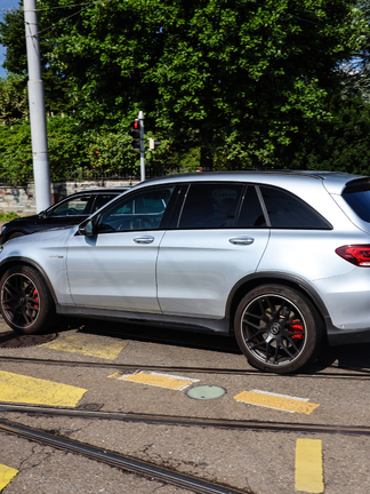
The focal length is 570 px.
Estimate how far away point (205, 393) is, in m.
4.539
